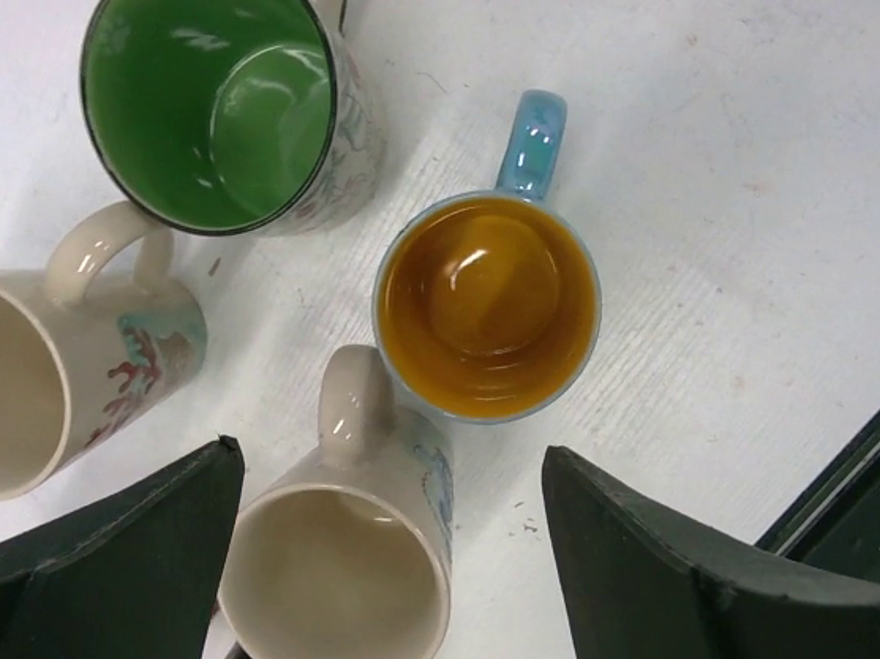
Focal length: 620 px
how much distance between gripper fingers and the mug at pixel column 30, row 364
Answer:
24.5 centimeters.
